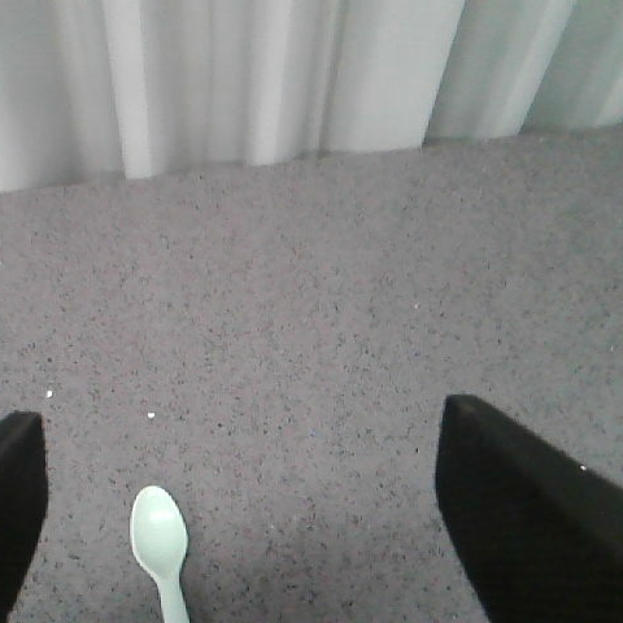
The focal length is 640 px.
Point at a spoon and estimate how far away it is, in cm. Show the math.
Location: (156, 526)
Edge pixels: (134, 554), (185, 553)
Size in the image = sqrt((185 - 134)^2 + (554 - 553)^2) = 51 px
Physical size: about 3.0 cm
Distance from the camera = focal length * physical size / size in the image = 640 * 3.0 / 51 = 37.6 cm
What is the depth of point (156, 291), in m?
0.53
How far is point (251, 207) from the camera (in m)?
0.61
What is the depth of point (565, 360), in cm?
49.7
